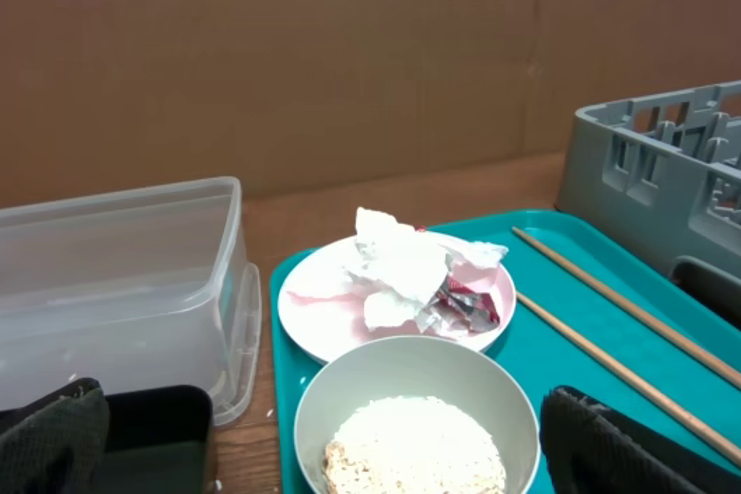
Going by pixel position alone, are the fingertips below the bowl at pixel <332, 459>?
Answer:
no
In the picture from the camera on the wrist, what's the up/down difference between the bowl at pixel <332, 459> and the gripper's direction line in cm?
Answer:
14.2 cm down
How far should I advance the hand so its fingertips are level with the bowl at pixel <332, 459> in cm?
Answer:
9.9 cm
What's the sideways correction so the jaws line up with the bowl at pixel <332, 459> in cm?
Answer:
0.4 cm to the right
